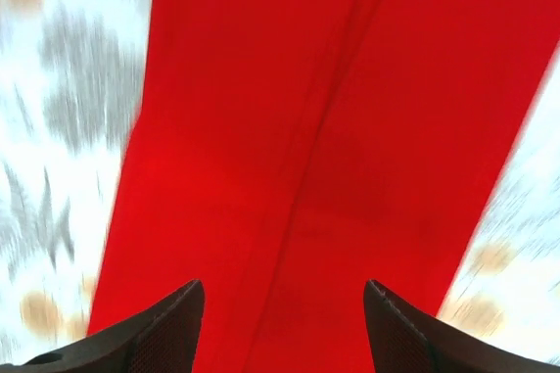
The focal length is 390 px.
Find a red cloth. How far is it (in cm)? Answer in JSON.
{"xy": [321, 142], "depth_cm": 23.5}
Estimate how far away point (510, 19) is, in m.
0.21
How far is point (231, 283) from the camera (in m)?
0.27
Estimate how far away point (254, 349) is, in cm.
27.7
